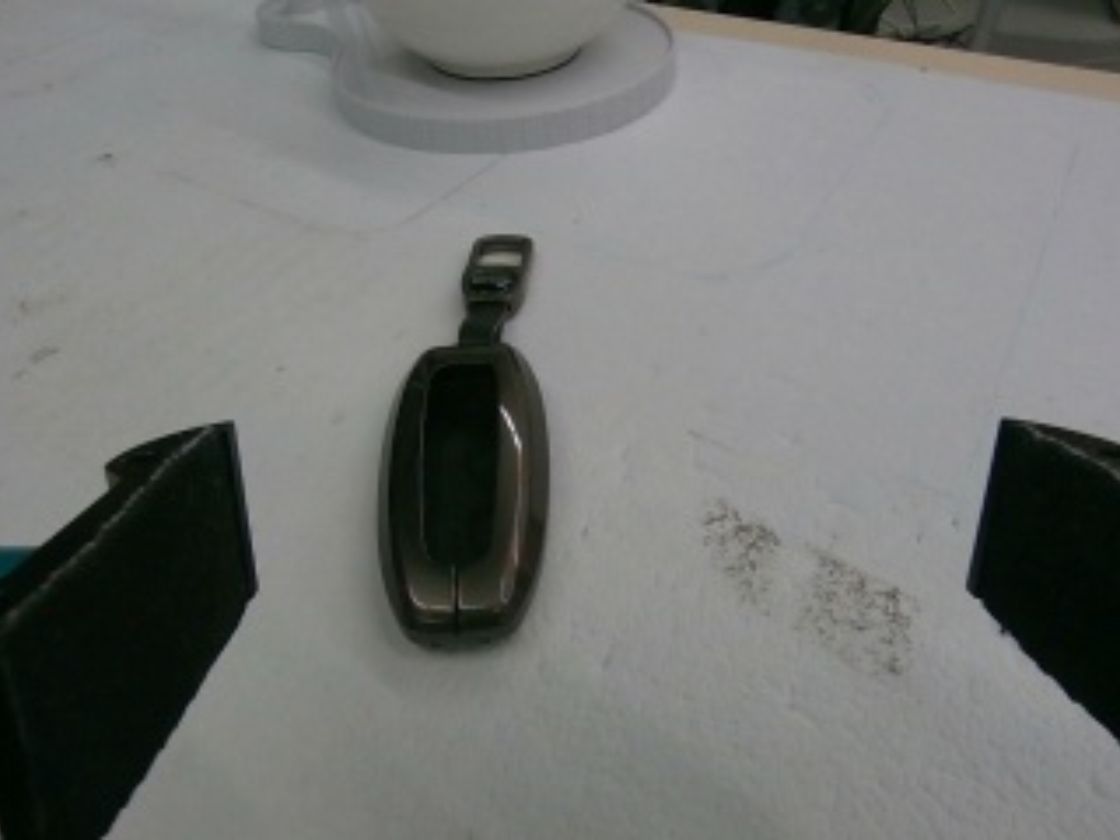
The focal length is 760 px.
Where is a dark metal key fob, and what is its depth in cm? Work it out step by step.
Pixel: (463, 477)
Edges: (386, 441), (547, 441)
Apparent size = 547 - 386 = 161 px
Physical size ~ 4.0 cm
Distance = focal length * physical size / apparent size = 760 * 4.0 / 161 = 18.9 cm
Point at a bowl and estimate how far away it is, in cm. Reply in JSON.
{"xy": [488, 40], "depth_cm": 31.5}
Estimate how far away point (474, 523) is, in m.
0.176
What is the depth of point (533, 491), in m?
0.180
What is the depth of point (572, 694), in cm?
15.7
